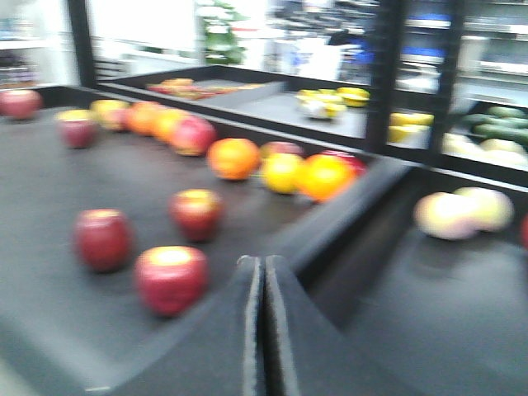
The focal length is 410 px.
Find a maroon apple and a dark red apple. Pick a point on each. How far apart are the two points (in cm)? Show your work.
Maroon apple: at (193, 136), depth ≈ 99.3 cm
Dark red apple: at (195, 209), depth ≈ 61.9 cm
Difference across the image ≈ 17.0 cm
Depth difference = 99.3 - 61.9 = 37.4 cm
Straight-line distance = sqrt(difference across the image^2 + depth difference^2) = sqrt(17.0^2 + 37.4^2) = 41.1 cm
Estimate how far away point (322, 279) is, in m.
0.554
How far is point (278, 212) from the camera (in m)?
0.772
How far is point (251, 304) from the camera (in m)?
0.089
